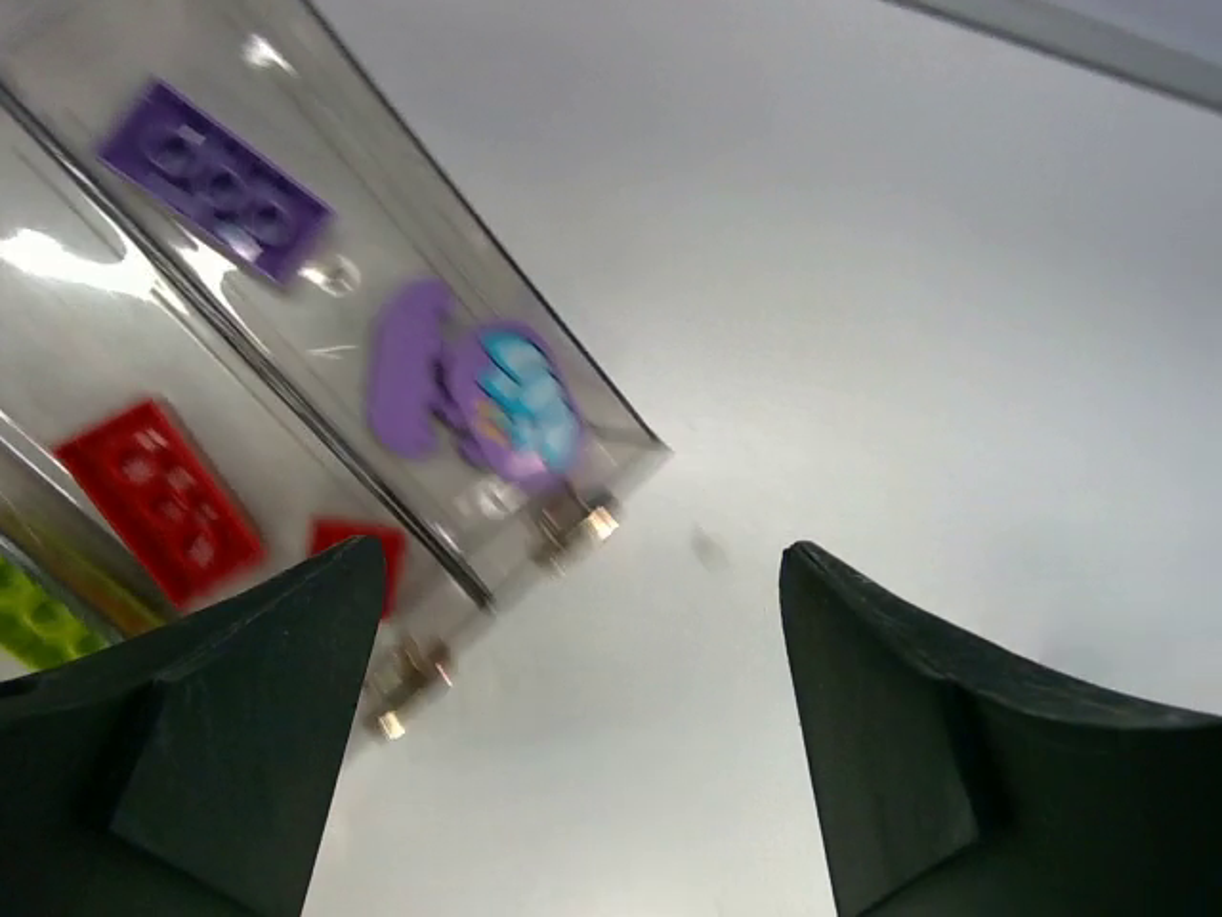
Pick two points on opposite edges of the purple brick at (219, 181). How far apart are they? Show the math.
Actual span ≈ 3.0 cm
Edge pixels: (188, 223), (247, 145)
Span in the image = √((247 − 188)² + (223 − 145)²) = 98 px
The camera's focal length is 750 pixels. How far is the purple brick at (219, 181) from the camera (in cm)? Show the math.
Depth = focal length × actual span / span in the image = 750 × 3.0 / 98 = 23.0 cm
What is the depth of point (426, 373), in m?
0.248
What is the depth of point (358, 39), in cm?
26.1
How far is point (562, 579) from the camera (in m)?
0.309
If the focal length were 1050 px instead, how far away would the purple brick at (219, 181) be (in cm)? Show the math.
Depth = focal length × actual span / span in the image = 1050 × 3.0 / 98 = 32.1 cm
